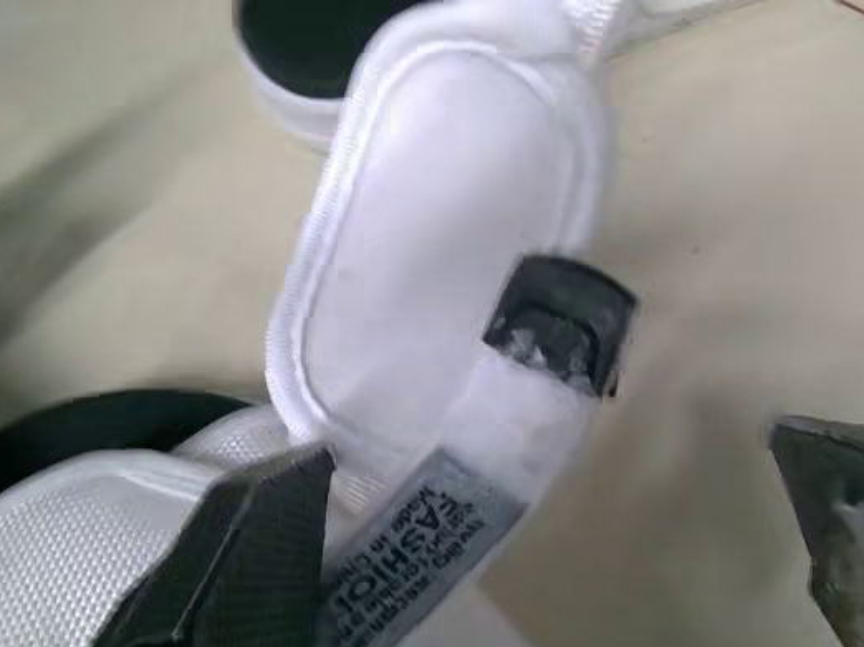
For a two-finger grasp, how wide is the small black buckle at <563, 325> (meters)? Looks like 0.018 meters.
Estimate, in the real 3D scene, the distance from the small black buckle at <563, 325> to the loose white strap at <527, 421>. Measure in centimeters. It's about 1.4 centimeters.
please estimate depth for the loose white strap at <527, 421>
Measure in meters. Around 0.086 meters.
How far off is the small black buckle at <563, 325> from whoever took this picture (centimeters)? Its depth is about 8.9 centimeters.
